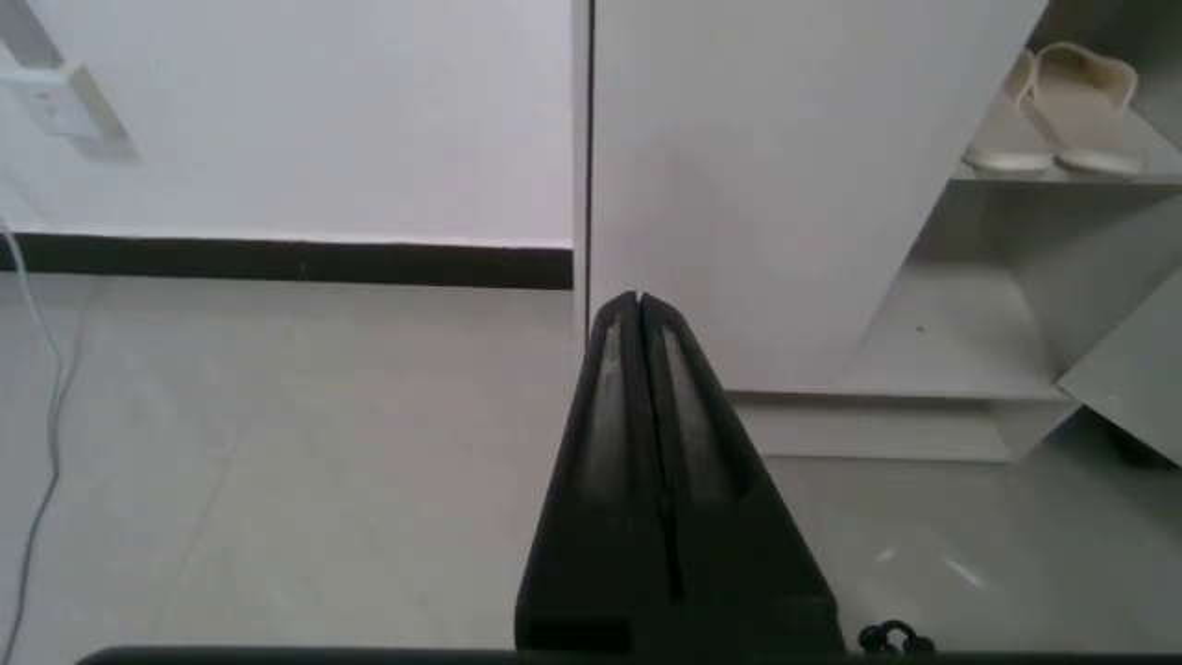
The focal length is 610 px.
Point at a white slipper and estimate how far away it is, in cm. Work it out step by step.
Position in the image: (1081, 82)
Edges: (1027, 108), (1125, 108)
Size in the image = 1125 - 1027 = 98 px
True size ≈ 7.6 cm
Distance from the camera = focal length × true size / size in the image = 610 × 7.6 / 98 = 47.3 cm
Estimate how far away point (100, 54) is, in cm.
57.9
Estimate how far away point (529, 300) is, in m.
0.763
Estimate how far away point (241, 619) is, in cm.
54.8
